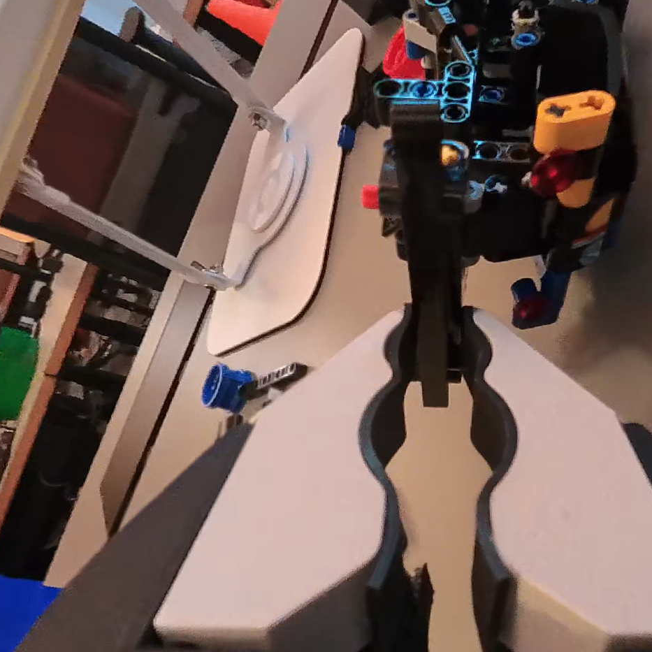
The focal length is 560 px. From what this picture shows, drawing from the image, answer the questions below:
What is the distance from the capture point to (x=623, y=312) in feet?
0.520

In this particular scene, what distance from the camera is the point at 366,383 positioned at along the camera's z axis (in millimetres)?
104

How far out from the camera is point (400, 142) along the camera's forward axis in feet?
0.351

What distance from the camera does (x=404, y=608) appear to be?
0.186 metres

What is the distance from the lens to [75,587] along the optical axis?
0.242 ft

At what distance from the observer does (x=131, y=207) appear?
145.9cm

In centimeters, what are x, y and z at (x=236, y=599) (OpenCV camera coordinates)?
(-1.0, 3.3, 6.8)

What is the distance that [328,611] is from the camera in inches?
2.57

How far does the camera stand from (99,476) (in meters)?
0.641

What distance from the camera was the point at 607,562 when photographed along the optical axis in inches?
2.47
